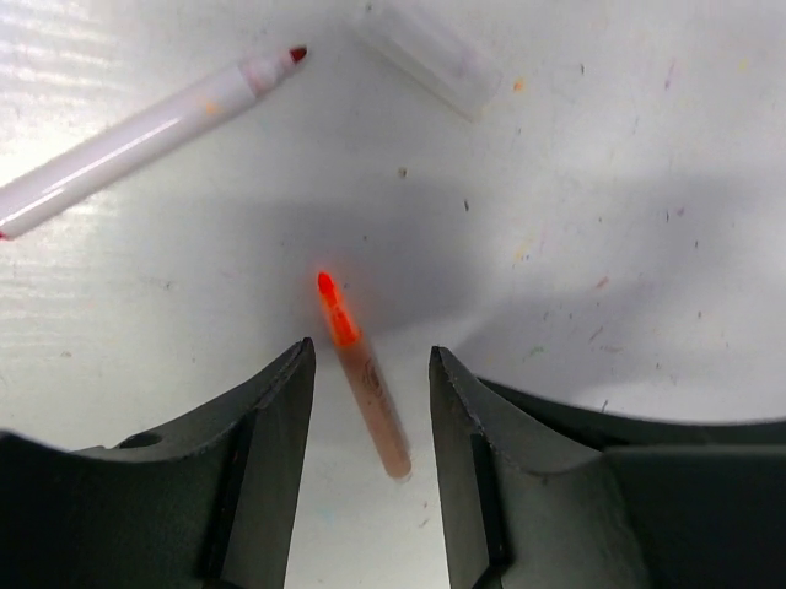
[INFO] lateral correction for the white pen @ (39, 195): left
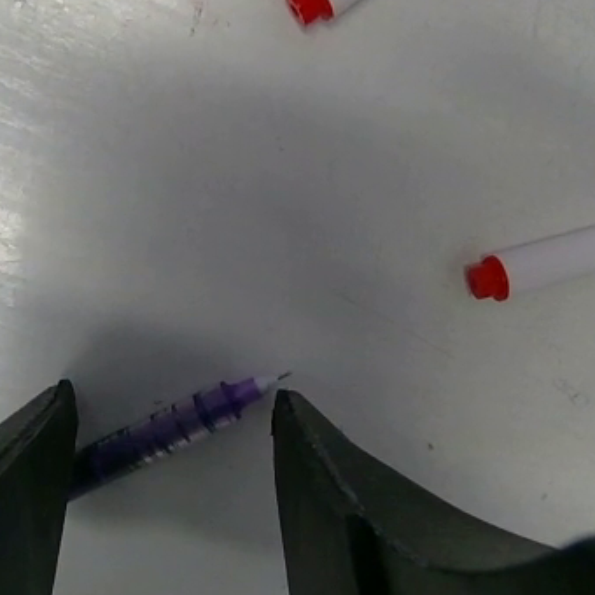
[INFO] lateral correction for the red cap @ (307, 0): right
